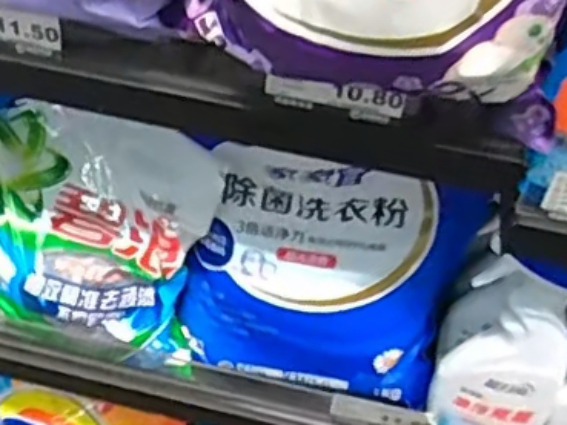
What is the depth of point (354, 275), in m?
0.70
